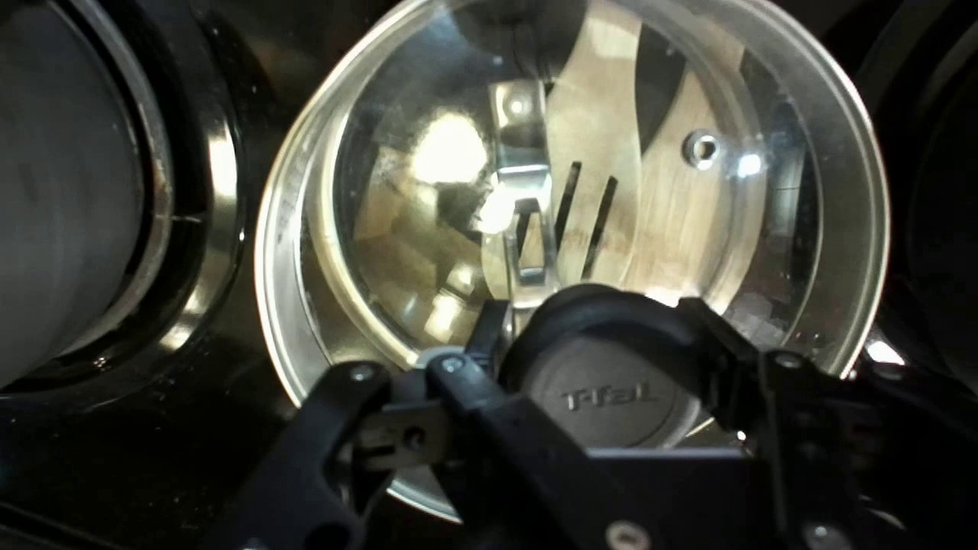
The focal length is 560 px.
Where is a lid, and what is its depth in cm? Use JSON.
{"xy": [650, 173], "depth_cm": 21.1}
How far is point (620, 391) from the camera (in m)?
0.14
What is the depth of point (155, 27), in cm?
20.6
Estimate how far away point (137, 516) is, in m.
0.28
